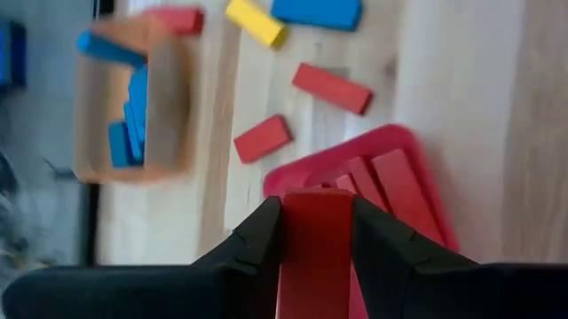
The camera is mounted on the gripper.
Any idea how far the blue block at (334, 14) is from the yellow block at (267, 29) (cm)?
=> It comes to 7.0 cm.
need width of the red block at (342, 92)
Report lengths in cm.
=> Maybe 2.3 cm.
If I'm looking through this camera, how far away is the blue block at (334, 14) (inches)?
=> Close to 10.5 in.
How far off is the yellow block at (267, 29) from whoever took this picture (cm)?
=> Estimated at 29.4 cm.
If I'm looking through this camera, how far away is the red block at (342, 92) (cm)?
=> That's 26.4 cm.
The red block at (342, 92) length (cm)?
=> That's around 7.5 cm.
